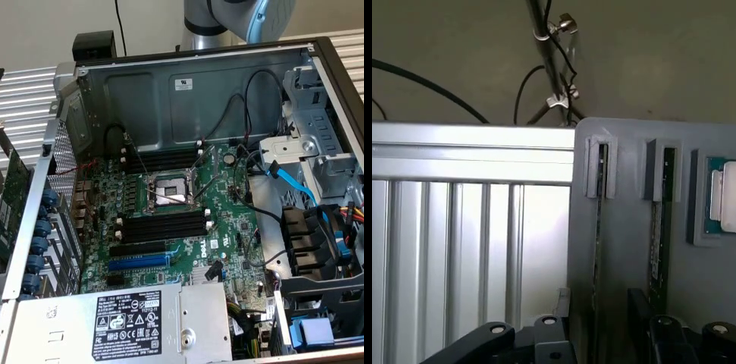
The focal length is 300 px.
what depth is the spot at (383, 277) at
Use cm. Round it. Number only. 20
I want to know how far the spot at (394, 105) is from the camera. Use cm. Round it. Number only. 108
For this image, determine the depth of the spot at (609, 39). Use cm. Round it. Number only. 103
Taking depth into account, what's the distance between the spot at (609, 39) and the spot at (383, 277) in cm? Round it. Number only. 105
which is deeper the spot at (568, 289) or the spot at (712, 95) spot at (712, 95)
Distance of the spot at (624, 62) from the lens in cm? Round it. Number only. 103
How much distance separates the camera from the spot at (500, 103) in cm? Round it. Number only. 105
